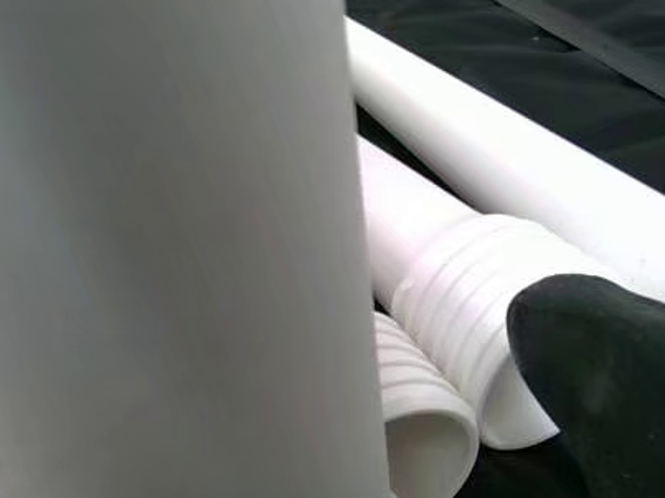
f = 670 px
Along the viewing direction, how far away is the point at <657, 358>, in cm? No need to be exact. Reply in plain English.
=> From the lens, the point at <657, 358> is about 7 cm away.
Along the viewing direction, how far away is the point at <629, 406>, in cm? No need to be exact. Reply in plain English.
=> From the lens, the point at <629, 406> is about 7 cm away.
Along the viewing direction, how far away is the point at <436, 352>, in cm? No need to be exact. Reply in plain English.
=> From the lens, the point at <436, 352> is about 17 cm away.
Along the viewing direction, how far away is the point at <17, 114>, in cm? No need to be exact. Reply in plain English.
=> From the lens, the point at <17, 114> is about 4 cm away.
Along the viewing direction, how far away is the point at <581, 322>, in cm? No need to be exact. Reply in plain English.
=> From the lens, the point at <581, 322> is about 9 cm away.
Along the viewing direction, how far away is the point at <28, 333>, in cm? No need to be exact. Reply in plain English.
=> From the lens, the point at <28, 333> is about 5 cm away.
